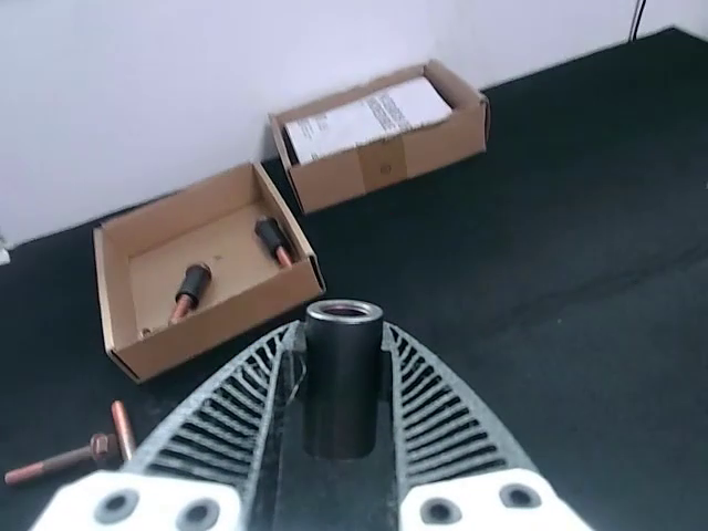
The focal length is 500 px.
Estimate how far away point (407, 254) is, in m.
0.406
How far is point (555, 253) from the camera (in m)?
0.371
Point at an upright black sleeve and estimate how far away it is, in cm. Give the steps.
Pixel: (344, 399)
Opposite edges: (307, 378), (381, 381)
Size in pixels = √((381 − 307)² + (381 − 378)²) = 74 px
Real size ≈ 1.9 cm
Depth = focal length × real size / size in pixels = 500 × 1.9 / 74 = 12.8 cm
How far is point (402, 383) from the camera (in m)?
0.111
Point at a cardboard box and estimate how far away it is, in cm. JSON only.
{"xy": [149, 278], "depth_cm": 43.9}
